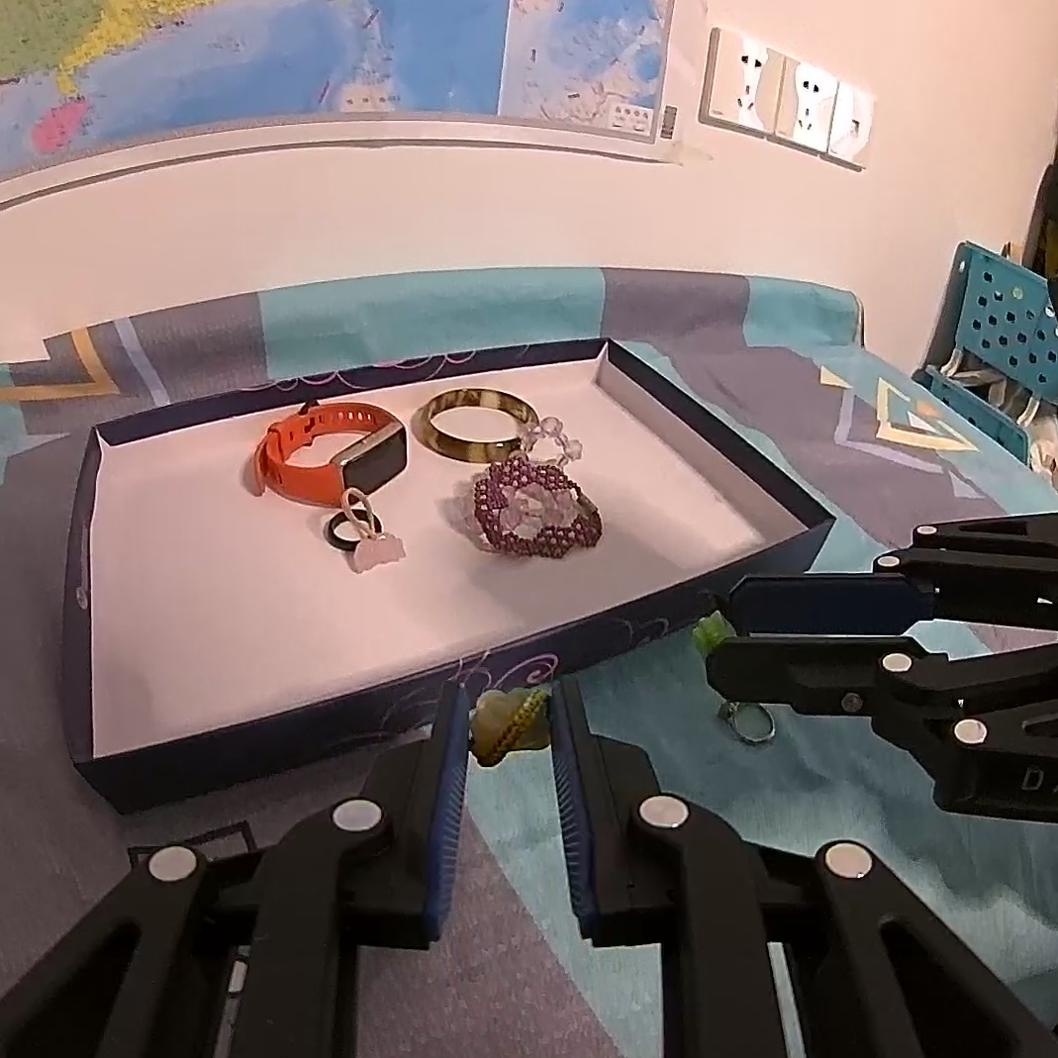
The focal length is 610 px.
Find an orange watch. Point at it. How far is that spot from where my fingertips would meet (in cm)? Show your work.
Where the fingertips would meet: pixel (503, 701), depth ≈ 13.1 cm
Orange watch: pixel (376, 459), depth ≈ 25.9 cm
Ahead = object depth − fingertip depth = 25.9 − 13.1 = 12.8 cm
Right of the fingertips ≈ -5.5 cm
Down from the fingertips ≈ -7.1 cm
Total distance = √(ahead² + right² + down²) = √(12.8² + (-5.5)² + (-7.1)²) = 15.6 cm
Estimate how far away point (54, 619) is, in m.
0.190
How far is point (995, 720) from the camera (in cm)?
8.5
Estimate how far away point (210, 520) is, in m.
0.241
